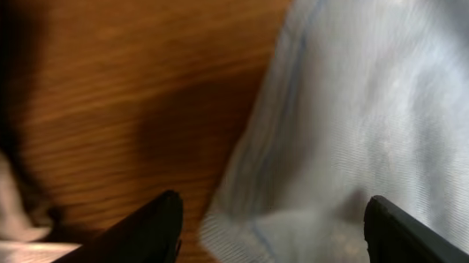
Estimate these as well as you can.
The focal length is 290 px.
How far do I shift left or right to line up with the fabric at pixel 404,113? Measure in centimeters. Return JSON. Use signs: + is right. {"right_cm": 5.1}
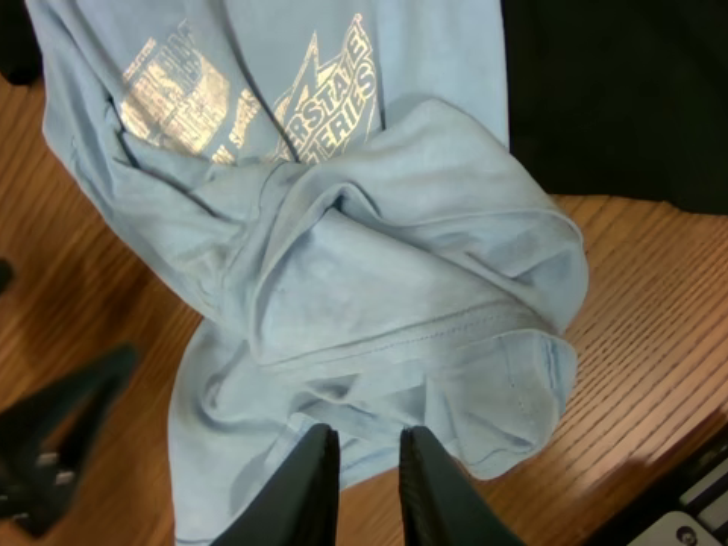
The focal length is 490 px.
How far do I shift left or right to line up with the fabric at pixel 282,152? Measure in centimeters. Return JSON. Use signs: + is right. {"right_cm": -4.9}
